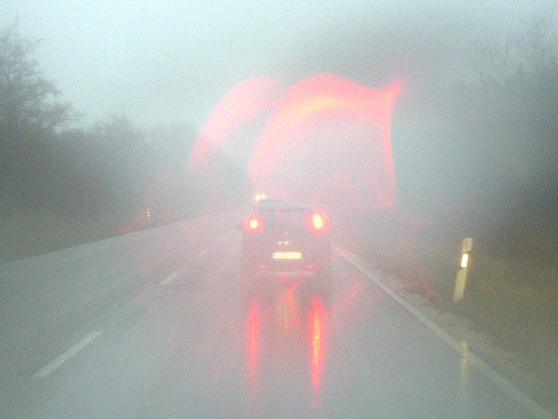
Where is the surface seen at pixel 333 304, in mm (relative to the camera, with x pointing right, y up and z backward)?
(953, -1661, -23169)

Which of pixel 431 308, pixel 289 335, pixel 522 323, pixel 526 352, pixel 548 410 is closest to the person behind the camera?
pixel 548 410

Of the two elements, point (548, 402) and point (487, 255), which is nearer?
point (548, 402)

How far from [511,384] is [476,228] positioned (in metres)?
8.10

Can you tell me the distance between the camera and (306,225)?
75.5 feet

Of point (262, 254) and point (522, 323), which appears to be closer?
point (522, 323)

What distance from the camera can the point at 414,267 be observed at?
19.0 m

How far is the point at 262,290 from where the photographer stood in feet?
75.5

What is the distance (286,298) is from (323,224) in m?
1.44

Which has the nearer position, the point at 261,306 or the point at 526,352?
the point at 526,352

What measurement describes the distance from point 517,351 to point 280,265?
10.1 metres

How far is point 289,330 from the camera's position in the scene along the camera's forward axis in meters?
23.0

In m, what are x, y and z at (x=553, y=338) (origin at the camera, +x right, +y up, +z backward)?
(2.79, -1.30, -13.35)

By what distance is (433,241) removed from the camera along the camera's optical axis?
61.9ft

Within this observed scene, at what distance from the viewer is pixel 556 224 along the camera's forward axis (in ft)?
104

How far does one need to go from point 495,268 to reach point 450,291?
0.71m

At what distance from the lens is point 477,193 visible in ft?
61.7

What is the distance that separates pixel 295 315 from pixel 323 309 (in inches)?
20.1

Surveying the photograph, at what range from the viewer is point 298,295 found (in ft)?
75.4

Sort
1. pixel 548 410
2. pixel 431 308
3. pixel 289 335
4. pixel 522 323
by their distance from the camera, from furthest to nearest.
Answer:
pixel 289 335, pixel 431 308, pixel 522 323, pixel 548 410

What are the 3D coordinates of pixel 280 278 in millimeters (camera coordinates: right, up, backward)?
(26, -1205, -23022)

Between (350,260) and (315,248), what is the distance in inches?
25.7

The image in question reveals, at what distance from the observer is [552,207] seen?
32728 millimetres
